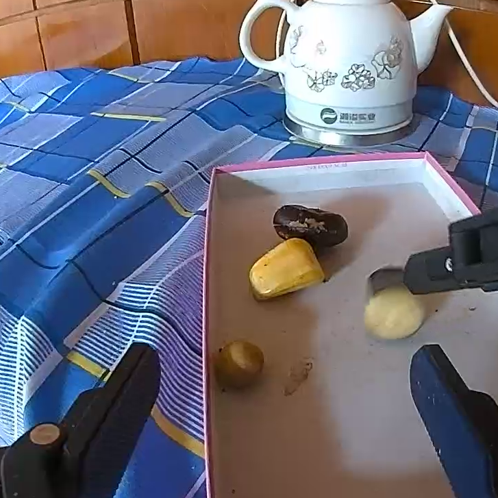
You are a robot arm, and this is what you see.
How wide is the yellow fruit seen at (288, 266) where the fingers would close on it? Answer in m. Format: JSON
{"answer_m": 0.028}
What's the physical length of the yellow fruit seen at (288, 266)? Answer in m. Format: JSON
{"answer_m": 0.041}
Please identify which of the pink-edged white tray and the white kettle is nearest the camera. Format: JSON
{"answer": "pink-edged white tray"}
